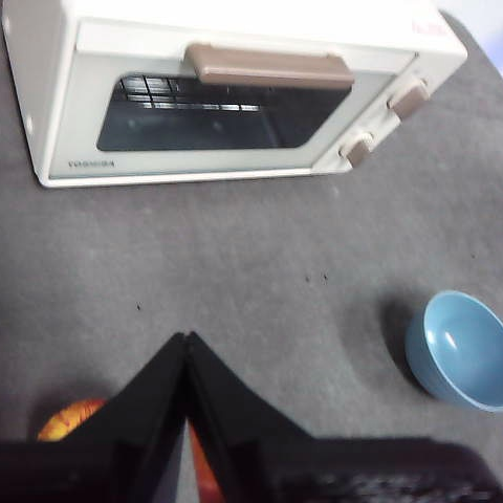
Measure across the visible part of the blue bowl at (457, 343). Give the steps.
Actual size ≈ 11.5 cm
Opposite edges: (458, 291), (458, 403)
Size in the image = 403 − 291 = 112 px
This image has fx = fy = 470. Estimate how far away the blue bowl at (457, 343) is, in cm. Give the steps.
Distance = focal length × actual size ÷ size in the image = 470 × 11.5 ÷ 112 = 48.3 cm
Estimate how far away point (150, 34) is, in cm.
30.9
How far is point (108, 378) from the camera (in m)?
0.385
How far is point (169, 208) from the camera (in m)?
0.490
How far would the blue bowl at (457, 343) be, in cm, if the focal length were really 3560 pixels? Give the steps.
Distance = focal length × actual size ÷ size in the image = 3560 × 11.5 ÷ 112 = 365.5 cm
